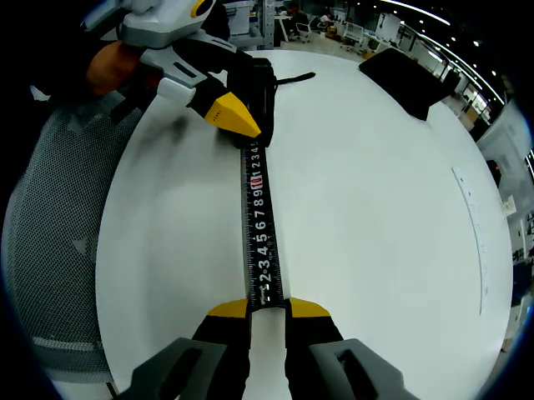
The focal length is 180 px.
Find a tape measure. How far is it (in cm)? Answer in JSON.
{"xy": [262, 262], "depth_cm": 11.7}
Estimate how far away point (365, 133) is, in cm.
19.6
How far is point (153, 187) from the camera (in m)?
0.164
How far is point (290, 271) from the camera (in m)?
0.136
